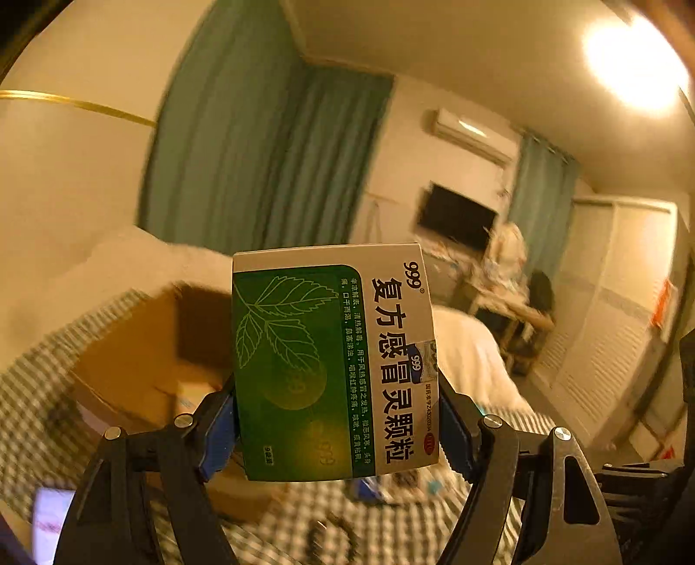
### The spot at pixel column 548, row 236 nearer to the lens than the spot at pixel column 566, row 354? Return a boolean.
False

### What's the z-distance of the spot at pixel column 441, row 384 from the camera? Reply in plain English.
Relative to the camera, the spot at pixel column 441, row 384 sits at a depth of 9 cm.

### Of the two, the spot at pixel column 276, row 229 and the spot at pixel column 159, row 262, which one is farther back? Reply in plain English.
Of the spot at pixel column 276, row 229 and the spot at pixel column 159, row 262, the more remote from the camera is the spot at pixel column 276, row 229.

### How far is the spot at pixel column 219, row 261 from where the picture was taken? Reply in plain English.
The depth of the spot at pixel column 219, row 261 is 72 cm.

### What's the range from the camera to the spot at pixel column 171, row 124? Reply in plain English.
Looking through the camera, the spot at pixel column 171, row 124 is about 82 cm away.

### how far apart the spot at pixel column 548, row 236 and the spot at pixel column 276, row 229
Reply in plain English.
The 3D distance between the spot at pixel column 548, row 236 and the spot at pixel column 276, row 229 comes to 263 cm.

